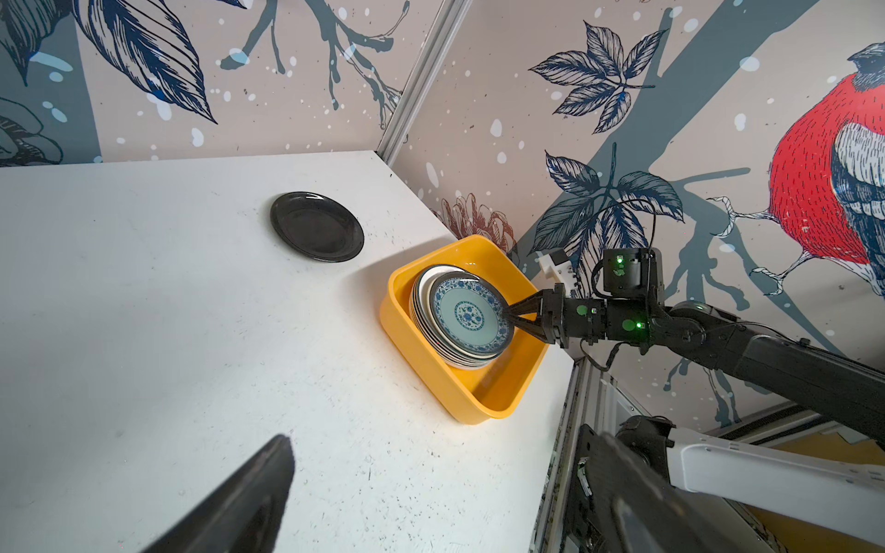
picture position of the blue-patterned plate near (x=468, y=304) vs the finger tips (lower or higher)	higher
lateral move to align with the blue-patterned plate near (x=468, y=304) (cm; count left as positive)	-5.4
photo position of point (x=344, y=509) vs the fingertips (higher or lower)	lower
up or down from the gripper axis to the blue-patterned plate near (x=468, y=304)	down
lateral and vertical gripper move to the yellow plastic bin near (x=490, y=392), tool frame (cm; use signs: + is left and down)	-8.4, 30.3
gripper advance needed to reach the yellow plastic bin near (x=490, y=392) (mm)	303
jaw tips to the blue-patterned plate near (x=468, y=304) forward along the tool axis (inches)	15.5
